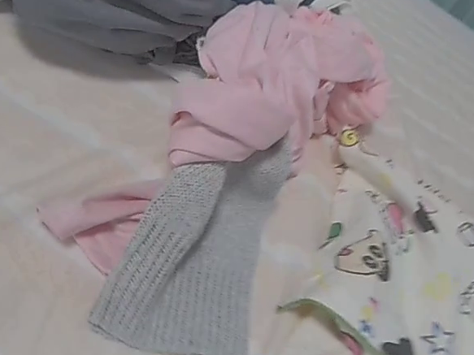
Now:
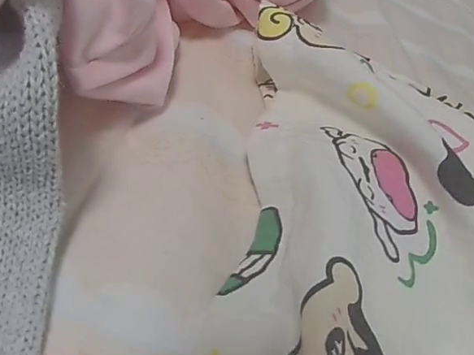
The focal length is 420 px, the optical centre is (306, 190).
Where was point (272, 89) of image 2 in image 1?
[344, 168]
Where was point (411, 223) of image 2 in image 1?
[399, 236]
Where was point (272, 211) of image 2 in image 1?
[338, 224]
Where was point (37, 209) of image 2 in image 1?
[262, 208]
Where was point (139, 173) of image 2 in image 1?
[287, 201]
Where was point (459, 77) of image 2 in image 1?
[443, 174]
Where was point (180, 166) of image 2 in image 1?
[303, 201]
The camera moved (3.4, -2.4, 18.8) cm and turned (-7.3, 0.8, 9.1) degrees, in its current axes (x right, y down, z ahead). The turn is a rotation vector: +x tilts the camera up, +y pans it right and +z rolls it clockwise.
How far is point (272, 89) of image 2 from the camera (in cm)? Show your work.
Match in image 1: (344, 168)
Lens distortion: small
With the camera's turn undone = (344, 168) rotated by (7.3, -0.8, -9.1) degrees = (330, 109)
Shift in x = 330 - 272 = 58 px
Pixels from centre = 330 - 306 = 24 px
Depth = (focal length × move right - pixels from centre × move ahead) / shift = (420 × 3.4 - 24 × 18.8) / 58 = (1428 - 451.2) / 58 = 976.8 / 58 = 16.8 cm
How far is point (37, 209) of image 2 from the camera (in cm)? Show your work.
Match in image 1: (262, 208)
Lens distortion: too large to triangulate
Depth ≈ 9.7 cm
